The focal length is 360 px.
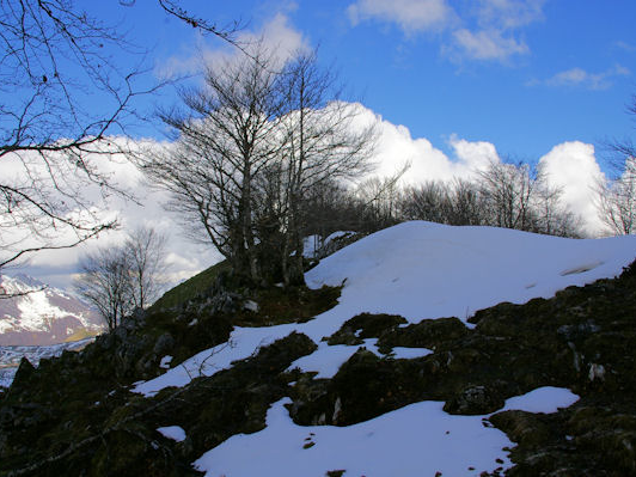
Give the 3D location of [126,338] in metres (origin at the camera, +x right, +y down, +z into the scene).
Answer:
(-5.71, 2.98, 10.54)

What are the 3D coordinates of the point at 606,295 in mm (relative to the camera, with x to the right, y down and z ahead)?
(4954, 985, 6218)

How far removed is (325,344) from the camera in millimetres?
8121

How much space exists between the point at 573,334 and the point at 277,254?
444 inches

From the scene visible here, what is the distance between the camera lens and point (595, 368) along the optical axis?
425 centimetres

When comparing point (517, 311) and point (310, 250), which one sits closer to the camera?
point (517, 311)

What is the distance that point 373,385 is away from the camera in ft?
16.7

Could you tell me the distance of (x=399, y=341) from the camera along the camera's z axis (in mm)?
7064

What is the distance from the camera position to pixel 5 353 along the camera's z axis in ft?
167

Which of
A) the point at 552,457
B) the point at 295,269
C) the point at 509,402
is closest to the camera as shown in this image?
the point at 552,457

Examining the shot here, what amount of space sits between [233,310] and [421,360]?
7.69 m

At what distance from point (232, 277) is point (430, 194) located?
36252 millimetres

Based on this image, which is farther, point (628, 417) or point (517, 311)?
point (517, 311)

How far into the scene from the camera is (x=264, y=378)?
677 centimetres

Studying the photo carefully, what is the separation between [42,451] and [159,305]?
25623 mm

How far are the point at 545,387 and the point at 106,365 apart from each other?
1060cm

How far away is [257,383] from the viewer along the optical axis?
6.49 m

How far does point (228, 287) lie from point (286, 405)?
10.2 meters

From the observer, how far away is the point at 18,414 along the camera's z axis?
285 inches

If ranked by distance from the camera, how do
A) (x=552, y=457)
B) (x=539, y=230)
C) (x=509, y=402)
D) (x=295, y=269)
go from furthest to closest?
(x=539, y=230) > (x=295, y=269) > (x=509, y=402) > (x=552, y=457)

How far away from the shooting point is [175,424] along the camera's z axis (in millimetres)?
5628

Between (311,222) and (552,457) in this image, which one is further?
(311,222)

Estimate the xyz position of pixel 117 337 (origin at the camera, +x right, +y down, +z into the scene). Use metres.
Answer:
(-6.10, 3.01, 10.77)
